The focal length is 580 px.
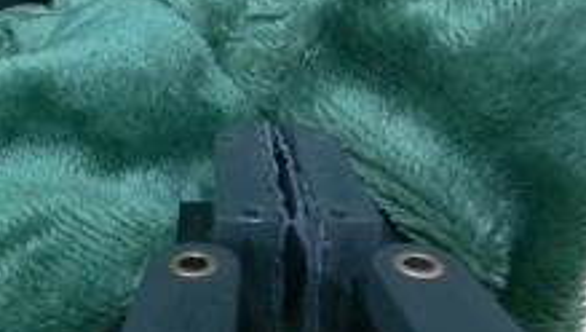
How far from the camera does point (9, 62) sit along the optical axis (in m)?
0.09

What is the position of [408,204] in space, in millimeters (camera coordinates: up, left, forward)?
(-6, -18, 95)

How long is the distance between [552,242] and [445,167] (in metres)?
0.02

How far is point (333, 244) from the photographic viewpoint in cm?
7.6

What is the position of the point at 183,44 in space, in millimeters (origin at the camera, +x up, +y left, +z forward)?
(21, 19, 100)

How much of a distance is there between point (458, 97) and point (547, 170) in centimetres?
2.0

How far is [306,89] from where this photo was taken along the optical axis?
10.5cm

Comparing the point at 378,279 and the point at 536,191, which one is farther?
the point at 536,191

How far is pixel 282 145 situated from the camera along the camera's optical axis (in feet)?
0.32

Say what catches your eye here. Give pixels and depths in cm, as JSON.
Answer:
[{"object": "cloth", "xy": [298, 14], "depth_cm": 11.9}]

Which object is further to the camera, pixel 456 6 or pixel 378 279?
pixel 456 6

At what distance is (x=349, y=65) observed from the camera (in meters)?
0.11

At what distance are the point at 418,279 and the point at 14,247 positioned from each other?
5.8 cm

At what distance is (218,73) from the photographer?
10.4cm

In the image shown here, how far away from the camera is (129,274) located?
0.09m

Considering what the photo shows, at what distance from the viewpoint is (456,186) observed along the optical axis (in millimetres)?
93
